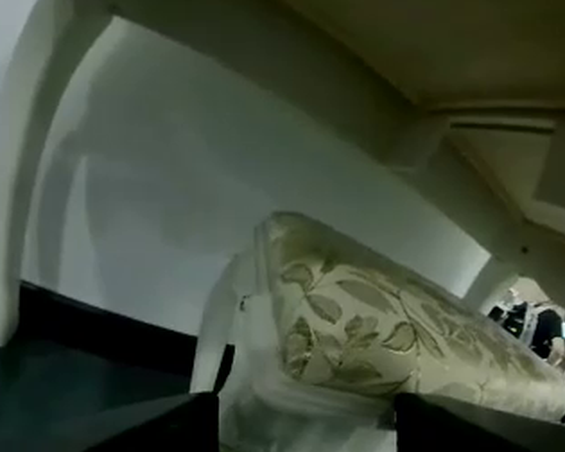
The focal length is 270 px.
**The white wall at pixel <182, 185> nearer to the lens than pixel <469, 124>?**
no

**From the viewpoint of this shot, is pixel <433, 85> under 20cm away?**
no

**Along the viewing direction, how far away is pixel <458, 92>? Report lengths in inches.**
approximately 9.5in

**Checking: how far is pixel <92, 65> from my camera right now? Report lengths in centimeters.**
approximately 32.5cm

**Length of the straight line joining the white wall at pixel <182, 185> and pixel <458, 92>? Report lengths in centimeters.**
approximately 37.9cm

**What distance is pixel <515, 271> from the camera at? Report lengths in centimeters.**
approximately 47.3cm

